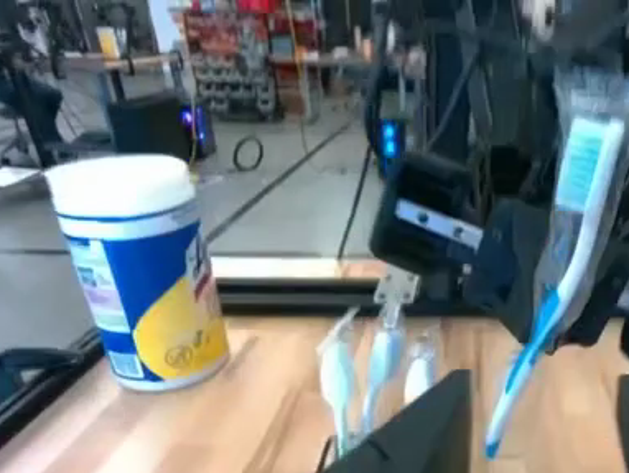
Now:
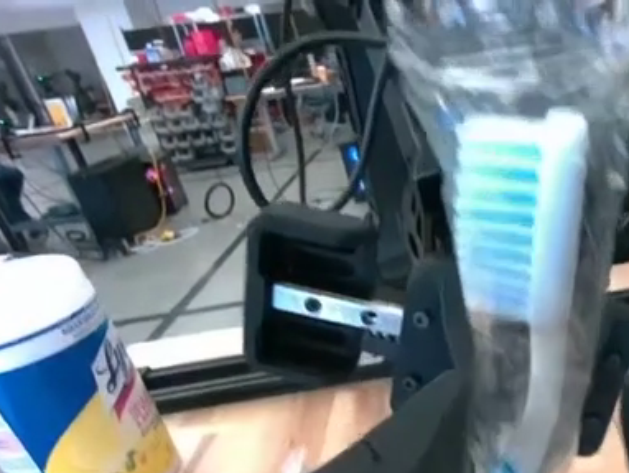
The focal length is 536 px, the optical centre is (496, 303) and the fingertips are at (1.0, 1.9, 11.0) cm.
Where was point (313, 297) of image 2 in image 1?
[424, 212]
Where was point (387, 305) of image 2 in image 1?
[471, 226]
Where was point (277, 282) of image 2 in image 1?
[402, 198]
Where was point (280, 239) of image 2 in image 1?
[410, 170]
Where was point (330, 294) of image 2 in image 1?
[436, 212]
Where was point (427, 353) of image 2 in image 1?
[497, 259]
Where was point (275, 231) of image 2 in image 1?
[410, 163]
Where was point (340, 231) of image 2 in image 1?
[449, 171]
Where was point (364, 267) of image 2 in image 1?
[457, 200]
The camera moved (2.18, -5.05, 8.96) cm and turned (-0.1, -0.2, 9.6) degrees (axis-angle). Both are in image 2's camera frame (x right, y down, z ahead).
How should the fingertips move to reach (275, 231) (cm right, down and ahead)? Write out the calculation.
In image 1: (410, 163)
Lens distortion: small
With the camera's turn undone = (410, 163) rotated by (0.1, 0.2, -9.6) degrees = (390, 178)
Disparity in x = 390 - 275 = 115 px
Pixels from centre = 390 - 496 = -106 px
Depth = (focal length * move right - pixels from centre * move ahead) / disparity = (536 * 2.18 - (-106) * 8.96) / 115 = (1168.48 - (-949.76)) / 115 = 2118.24 / 115 = 18.4 cm
Right of the camera = (x - centre x) * depth / focal length = (275 - 496) * 18.4 / 536 = -7.6 cm
Down from the camera = (y - centre y) * depth / focal length = (231 - 303) * 18.4 / 536 = -2.5 cm
Offset = (right, down, depth) - fingertips = (-7.6, -2.5, 18.4) - (1.0, 1.9, 11.0) = (-8.6, -4.4, 7.4) cm
Is that point where the fingertips would close? no
